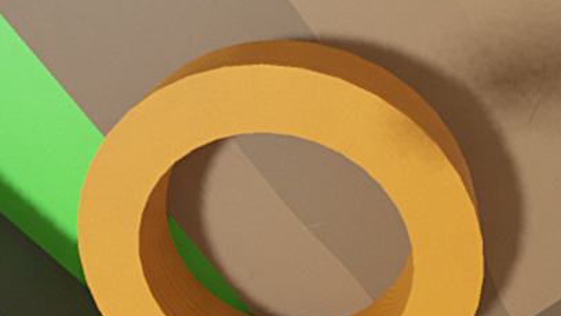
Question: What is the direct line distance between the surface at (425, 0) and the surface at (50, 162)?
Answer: about 124 mm

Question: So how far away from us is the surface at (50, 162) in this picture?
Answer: about 230 mm

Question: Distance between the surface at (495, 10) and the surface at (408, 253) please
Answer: about 76 mm

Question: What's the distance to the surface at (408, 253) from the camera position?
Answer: about 219 mm

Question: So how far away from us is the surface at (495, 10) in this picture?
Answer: about 186 mm

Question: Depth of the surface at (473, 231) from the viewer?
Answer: about 186 mm

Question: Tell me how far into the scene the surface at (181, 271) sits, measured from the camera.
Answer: about 231 mm

